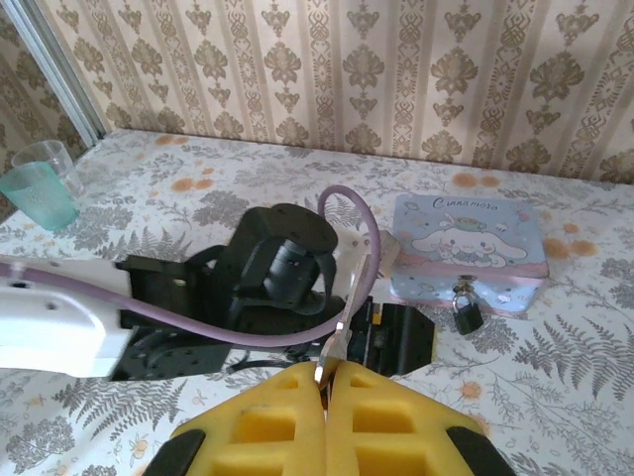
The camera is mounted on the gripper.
The maximum extent of the tiny dark padlock is roughly 4.9 centimetres.
To fit around the tiny dark padlock, the fingers should spread 2.9 centimetres.
The range from the camera to the box is 46.5 centimetres.
